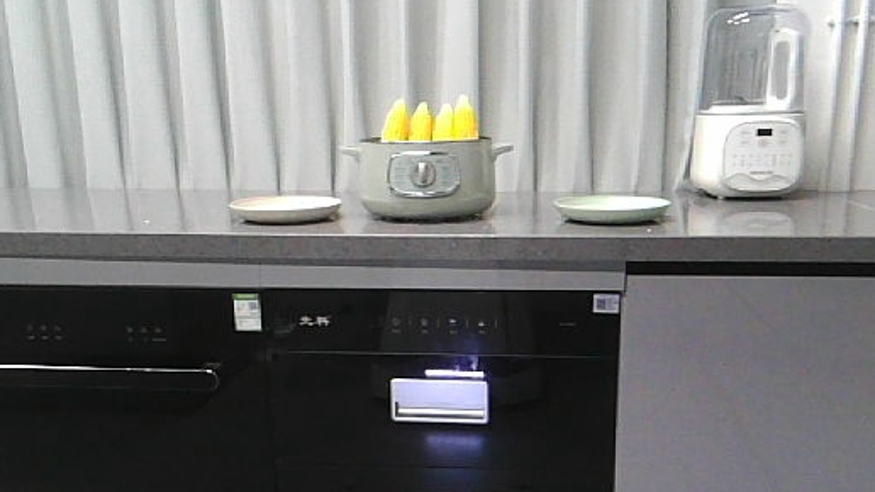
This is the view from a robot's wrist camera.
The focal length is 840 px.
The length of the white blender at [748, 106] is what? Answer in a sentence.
The real-world length of the white blender at [748, 106] comes to approximately 36 cm.
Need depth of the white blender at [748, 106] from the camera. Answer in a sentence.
The distance from the camera to the white blender at [748, 106] comes out to 168 cm.
